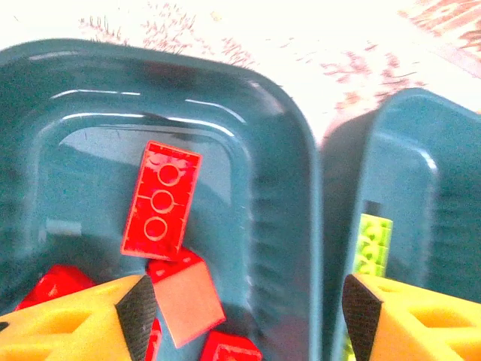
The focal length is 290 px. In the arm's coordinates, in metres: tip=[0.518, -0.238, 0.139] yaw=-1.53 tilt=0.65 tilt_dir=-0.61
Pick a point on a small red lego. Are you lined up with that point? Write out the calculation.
Small red lego: pixel (222, 347)
Going straight down, the gripper lands at: (186, 246)
Offset right in the image: about 0.024 m
Offset up in the image: about -0.068 m
Image right, in the arm's axes = (cos(yaw), sin(yaw)) = (cos(-1.53), sin(-1.53)) = (0.041, -0.999)
Image up, in the arm's axes = (-sin(yaw), cos(yaw)) = (0.999, 0.041)
Move = offset right * image right + offset up * image up = 0.024 * (0.041, -0.999) + (-0.068) * (0.999, 0.041) = (-0.067, -0.027) m
Target = tip + move = (0.518, -0.238) + (-0.067, -0.027) = (0.451, -0.265) m
Distance to move = sqrt((-0.067)^2 + (-0.027)^2) = 0.072 m
Lined up (within 0.02 m)? 0.072 >= 0.02, so no
